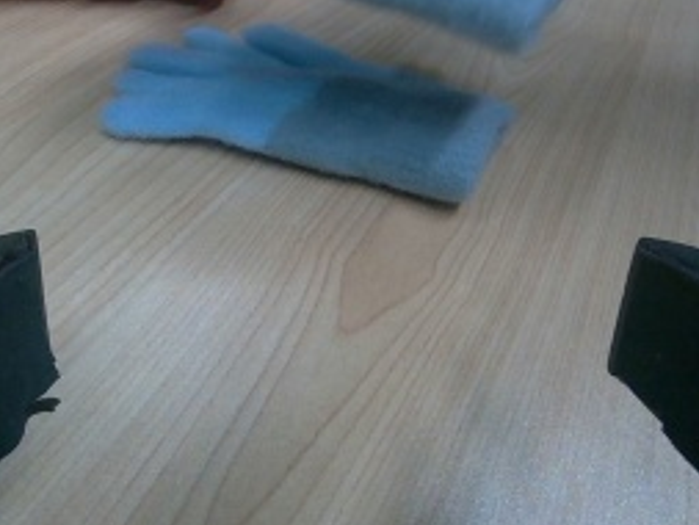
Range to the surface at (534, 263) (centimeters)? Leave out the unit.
18.2
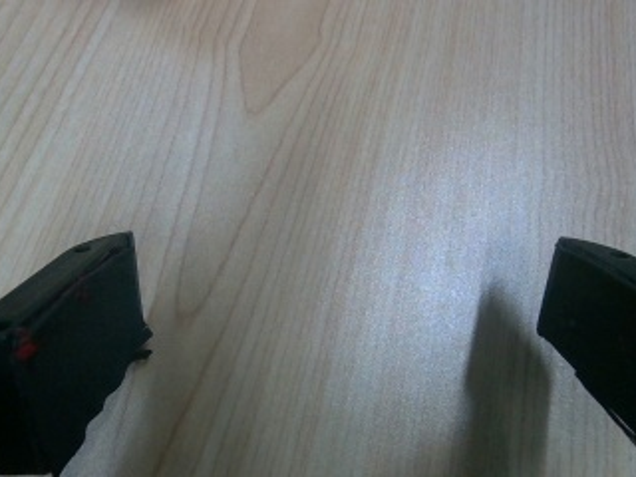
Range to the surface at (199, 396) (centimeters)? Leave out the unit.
9.4
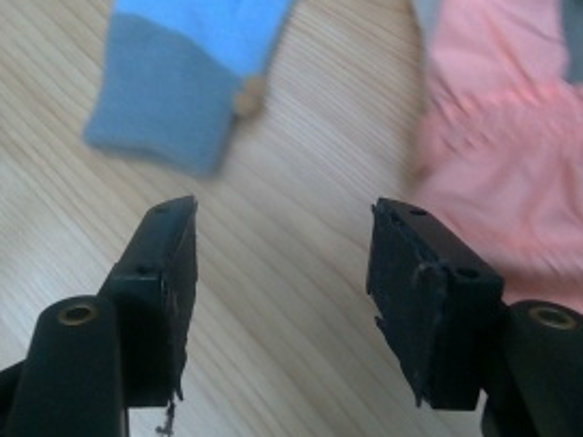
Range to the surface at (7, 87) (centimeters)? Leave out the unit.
19.6
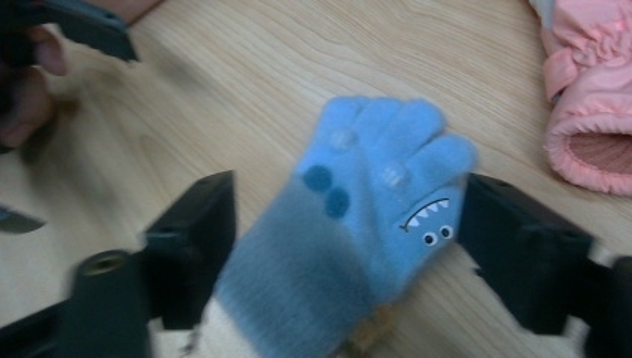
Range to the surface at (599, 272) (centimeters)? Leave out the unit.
6.0
